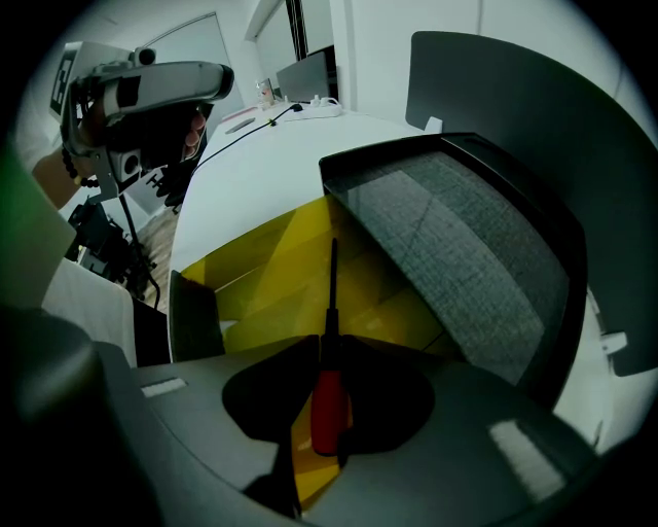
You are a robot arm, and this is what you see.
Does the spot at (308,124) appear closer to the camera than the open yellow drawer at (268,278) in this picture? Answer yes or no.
no

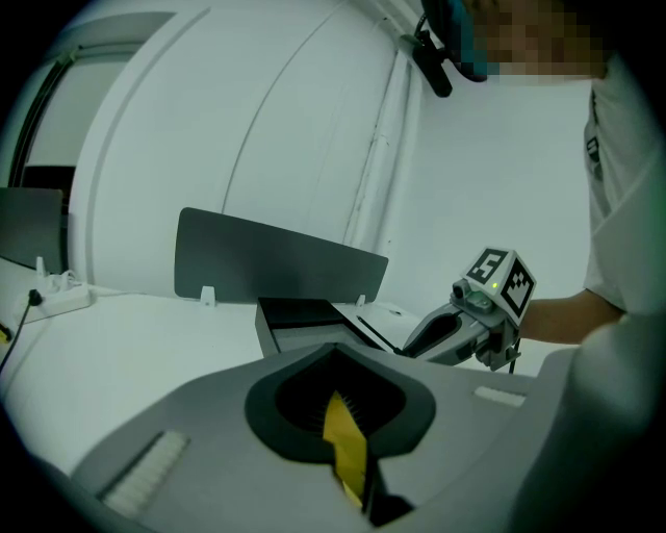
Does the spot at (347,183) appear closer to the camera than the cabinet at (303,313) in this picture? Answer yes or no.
no

